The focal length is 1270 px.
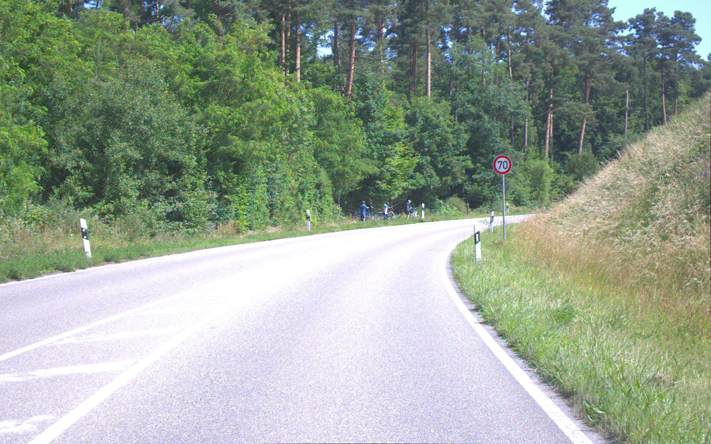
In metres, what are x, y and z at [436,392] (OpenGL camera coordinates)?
(0.67, -1.40, -10.25)

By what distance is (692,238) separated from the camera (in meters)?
24.8

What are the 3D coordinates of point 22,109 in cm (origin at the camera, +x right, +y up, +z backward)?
(-1099, 357, -4221)

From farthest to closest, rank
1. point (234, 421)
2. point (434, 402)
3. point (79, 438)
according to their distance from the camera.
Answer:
point (434, 402)
point (234, 421)
point (79, 438)

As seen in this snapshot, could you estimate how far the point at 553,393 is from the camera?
10252mm

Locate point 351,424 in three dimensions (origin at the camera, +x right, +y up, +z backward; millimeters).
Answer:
(-7, -1407, -8678)

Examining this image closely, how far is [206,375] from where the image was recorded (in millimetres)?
10998

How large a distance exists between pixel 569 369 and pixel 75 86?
38.4 meters

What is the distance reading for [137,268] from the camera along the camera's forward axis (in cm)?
2689

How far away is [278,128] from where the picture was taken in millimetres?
58114

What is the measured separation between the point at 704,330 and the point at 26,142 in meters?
27.1

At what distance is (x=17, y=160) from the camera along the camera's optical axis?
37529 mm

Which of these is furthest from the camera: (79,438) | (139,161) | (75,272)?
(139,161)

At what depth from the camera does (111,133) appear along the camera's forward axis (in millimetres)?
47569

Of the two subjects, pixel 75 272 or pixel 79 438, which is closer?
pixel 79 438

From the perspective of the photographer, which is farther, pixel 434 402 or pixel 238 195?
pixel 238 195

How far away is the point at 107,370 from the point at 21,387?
1048mm

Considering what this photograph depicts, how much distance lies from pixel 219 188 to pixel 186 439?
4625 centimetres

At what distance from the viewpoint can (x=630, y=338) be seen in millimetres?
13025

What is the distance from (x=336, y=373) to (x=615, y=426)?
347 cm

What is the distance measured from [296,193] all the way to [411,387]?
54690mm

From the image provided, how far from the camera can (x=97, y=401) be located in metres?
9.47

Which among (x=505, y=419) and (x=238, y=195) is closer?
(x=505, y=419)
